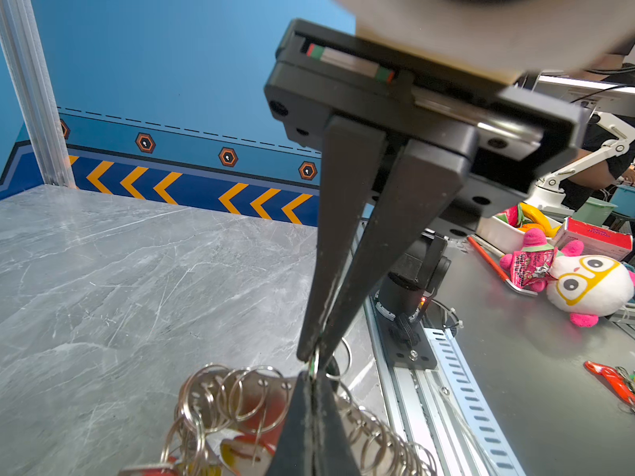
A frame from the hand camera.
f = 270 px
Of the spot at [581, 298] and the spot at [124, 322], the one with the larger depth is the spot at [581, 298].
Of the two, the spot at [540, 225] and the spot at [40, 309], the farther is the spot at [540, 225].
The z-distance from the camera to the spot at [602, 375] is 41.6cm.
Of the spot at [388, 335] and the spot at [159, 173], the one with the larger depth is the spot at [159, 173].
